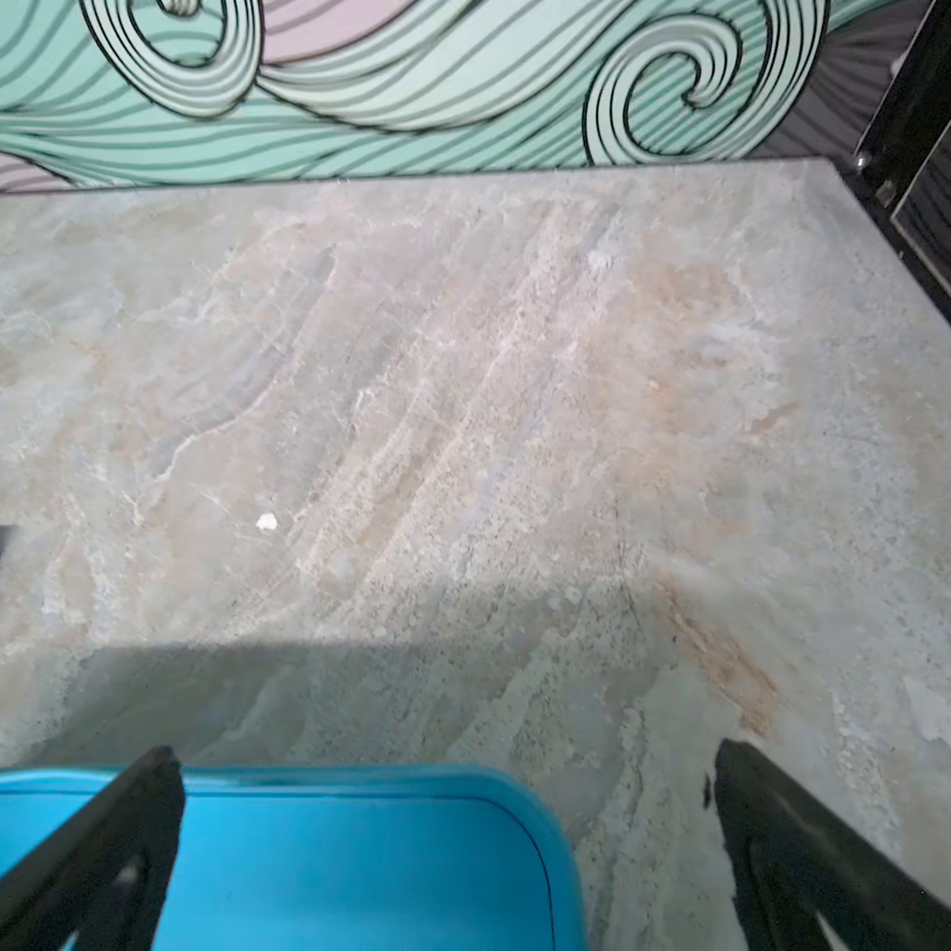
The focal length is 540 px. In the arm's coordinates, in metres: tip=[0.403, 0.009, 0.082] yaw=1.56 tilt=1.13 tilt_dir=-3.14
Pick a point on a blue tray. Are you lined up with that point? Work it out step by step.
Blue tray: at (388, 857)
Spot straight below the gripper: (446, 827)
Gap right in the picture ~ -0.017 m
Gap up in the picture ~ -0.006 m
Picture right, in the arm's axes = (cos(yaw), sin(yaw)) = (cos(1.56), sin(1.56)) = (0.011, 1.000)
Picture up, in the arm's axes = (-sin(yaw), cos(yaw)) = (-1.000, 0.011)
Move = gap right * picture right + gap up * picture up = -0.017 * (0.011, 1.000) + (-0.006) * (-1.000, 0.011) = (0.006, -0.017) m
New position = tip + move = (0.403, 0.009) + (0.006, -0.017) = (0.409, -0.008) m
Length of the move = sqrt(0.006**2 + (-0.017)**2) = 0.018 m
Lined up (within 0.02 m)? 0.018 < 0.02, so yes
